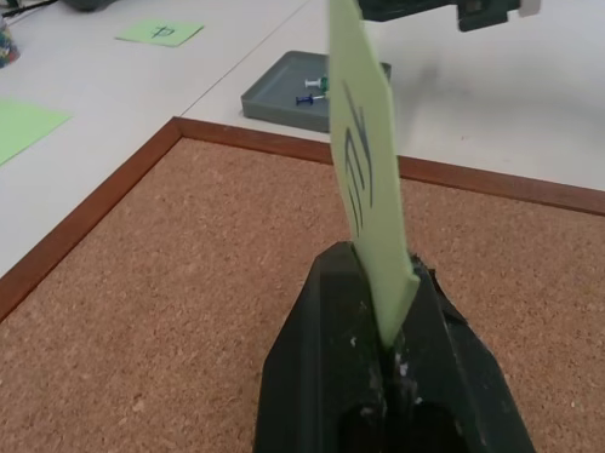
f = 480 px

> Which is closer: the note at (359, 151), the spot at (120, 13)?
note at (359, 151)
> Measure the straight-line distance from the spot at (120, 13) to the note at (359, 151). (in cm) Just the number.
55.7
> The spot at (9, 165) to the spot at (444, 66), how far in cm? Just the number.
32.9
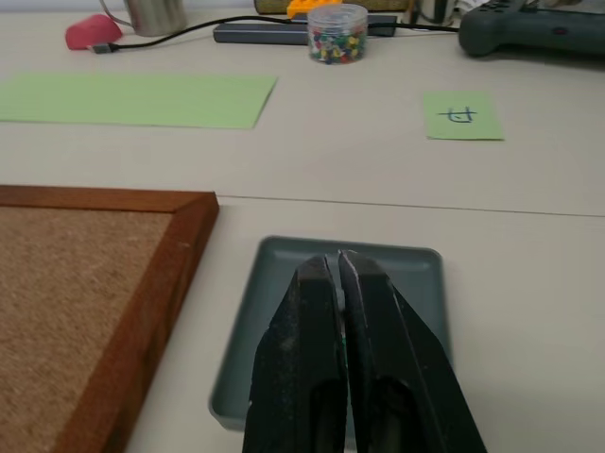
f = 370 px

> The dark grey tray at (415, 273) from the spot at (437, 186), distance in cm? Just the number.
8.4
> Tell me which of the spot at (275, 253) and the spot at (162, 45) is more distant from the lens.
spot at (162, 45)
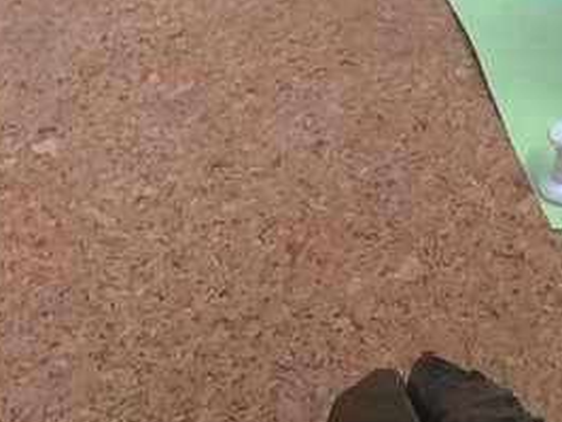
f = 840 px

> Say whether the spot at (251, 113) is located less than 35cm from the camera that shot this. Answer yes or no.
yes
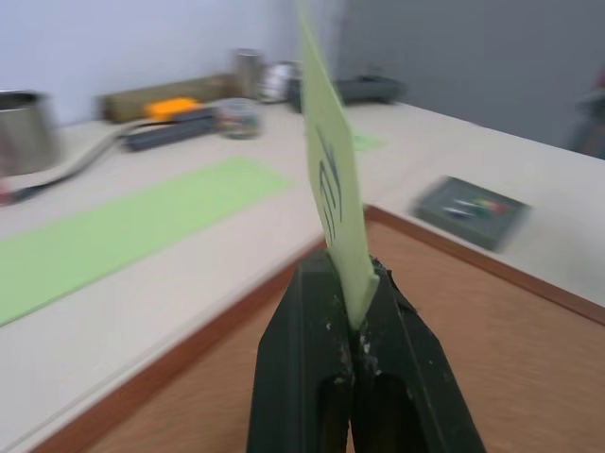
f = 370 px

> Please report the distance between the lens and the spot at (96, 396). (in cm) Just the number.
19.6
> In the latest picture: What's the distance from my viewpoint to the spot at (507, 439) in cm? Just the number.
18.0
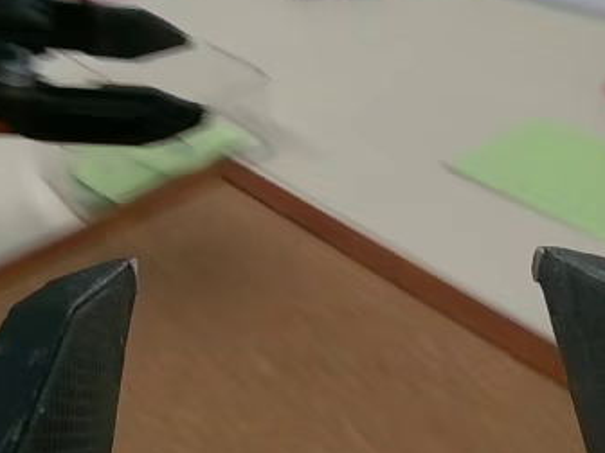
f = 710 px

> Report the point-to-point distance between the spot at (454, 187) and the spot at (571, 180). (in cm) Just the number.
7.3
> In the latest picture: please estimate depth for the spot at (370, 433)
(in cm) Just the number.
28.5
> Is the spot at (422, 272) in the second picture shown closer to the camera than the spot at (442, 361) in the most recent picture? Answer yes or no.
yes
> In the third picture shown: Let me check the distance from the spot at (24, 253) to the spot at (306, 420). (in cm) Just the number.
4.9
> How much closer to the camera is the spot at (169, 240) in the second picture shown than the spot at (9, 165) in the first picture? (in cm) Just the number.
12.0
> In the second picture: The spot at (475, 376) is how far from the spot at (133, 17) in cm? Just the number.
53.5
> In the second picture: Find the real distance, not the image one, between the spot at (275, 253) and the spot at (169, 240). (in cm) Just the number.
5.8
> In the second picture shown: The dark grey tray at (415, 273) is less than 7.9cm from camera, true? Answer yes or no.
no
